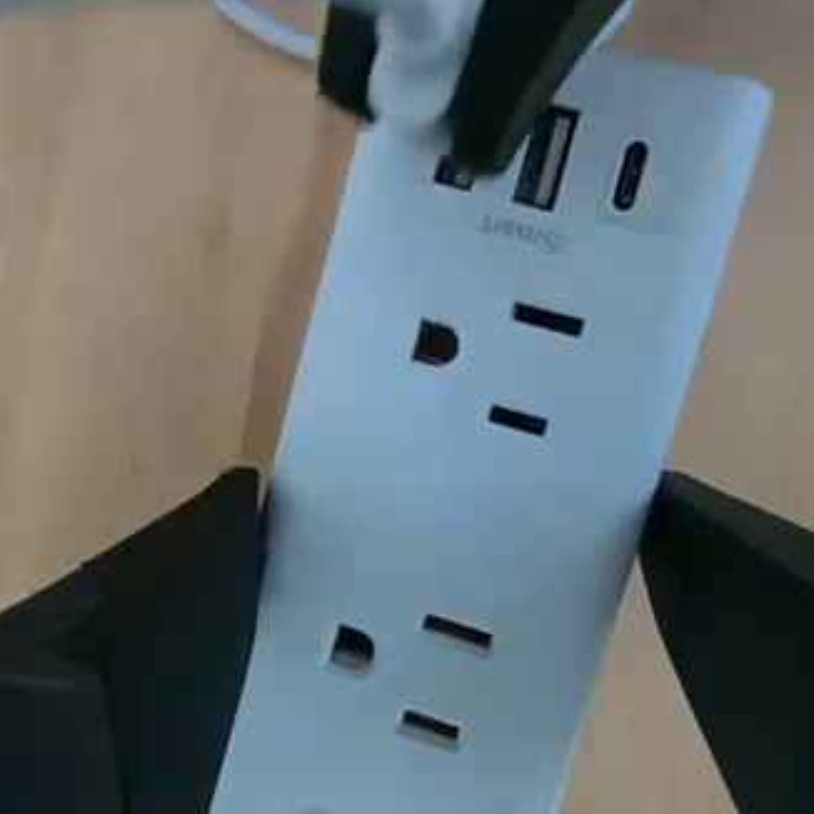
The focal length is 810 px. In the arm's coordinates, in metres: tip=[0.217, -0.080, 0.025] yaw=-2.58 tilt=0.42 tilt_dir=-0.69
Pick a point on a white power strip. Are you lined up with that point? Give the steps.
White power strip: pixel (468, 455)
Going straight down, the gripper lands at: (437, 514)
Offset right in the picture ≈ 0.004 m
Offset up in the picture ≈ 0.008 m
Picture right, in the arm's axes = (cos(yaw), sin(yaw)) = (cos(-2.58), sin(-2.58)) = (-0.846, -0.533)
Picture up, in the arm's axes = (-sin(yaw), cos(yaw)) = (0.533, -0.846)
Move = offset right × picture right + offset up × picture up = 0.004 × (-0.846, -0.533) + 0.008 × (0.533, -0.846) = (0.001, -0.009) m
Target = tip + move = (0.217, -0.080) + (0.001, -0.009) = (0.218, -0.089) m
Distance to move = √(0.001² + (-0.009)²) = 0.009 m
Lined up (within 0.02 m)? 0.009 < 0.02, so yes
